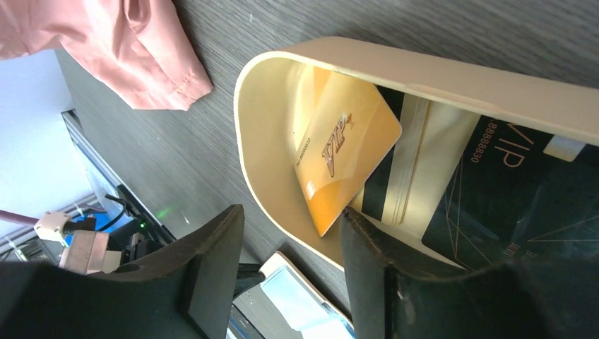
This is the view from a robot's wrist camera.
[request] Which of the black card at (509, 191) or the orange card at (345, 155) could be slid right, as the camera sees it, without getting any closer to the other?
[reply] The black card.
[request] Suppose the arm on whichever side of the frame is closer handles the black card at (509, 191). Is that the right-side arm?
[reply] Yes.
